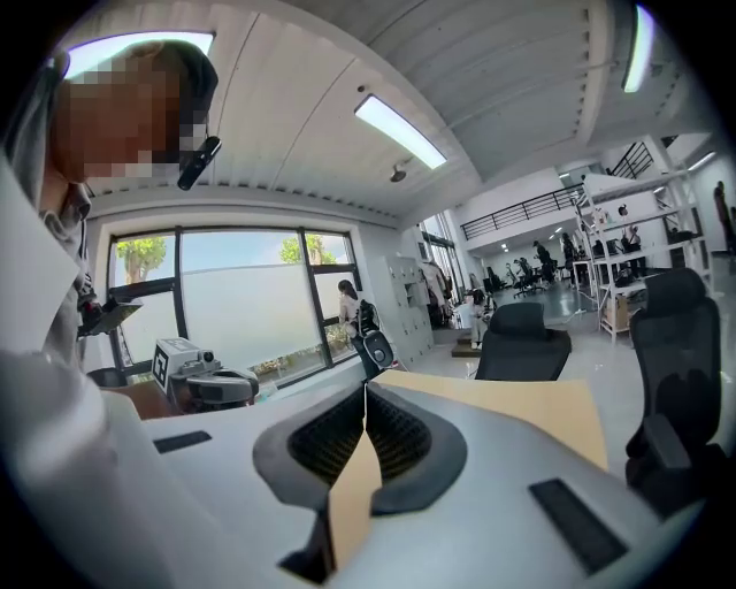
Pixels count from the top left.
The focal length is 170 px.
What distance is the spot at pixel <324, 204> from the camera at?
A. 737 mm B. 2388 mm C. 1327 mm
B

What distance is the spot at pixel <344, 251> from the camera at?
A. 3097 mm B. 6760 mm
A

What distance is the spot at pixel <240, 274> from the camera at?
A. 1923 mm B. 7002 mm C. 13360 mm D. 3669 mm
A

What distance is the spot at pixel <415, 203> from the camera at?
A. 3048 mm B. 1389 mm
A

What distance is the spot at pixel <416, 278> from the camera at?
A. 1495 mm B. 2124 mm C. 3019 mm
C

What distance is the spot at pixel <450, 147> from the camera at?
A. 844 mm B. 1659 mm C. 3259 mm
B

